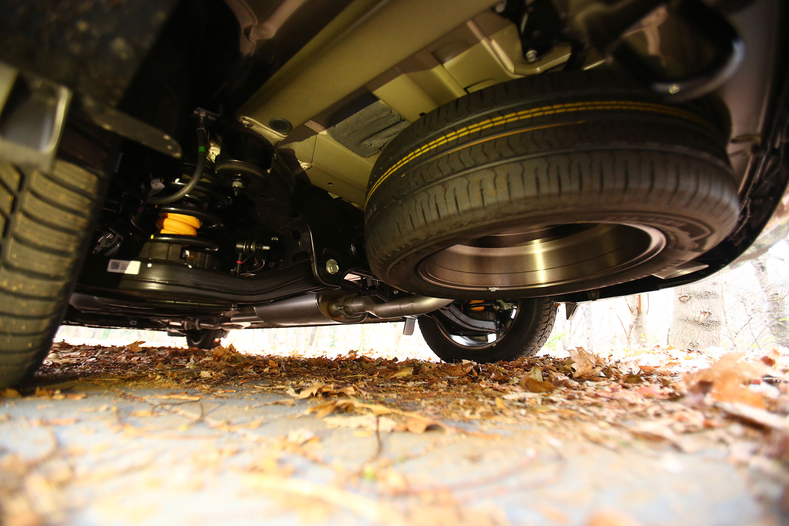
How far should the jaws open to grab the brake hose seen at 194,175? 1.4 centimetres
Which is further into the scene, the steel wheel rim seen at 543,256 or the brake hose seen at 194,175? the steel wheel rim
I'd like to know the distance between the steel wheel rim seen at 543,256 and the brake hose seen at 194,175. 69.9 centimetres
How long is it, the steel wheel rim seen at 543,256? 52.8 centimetres
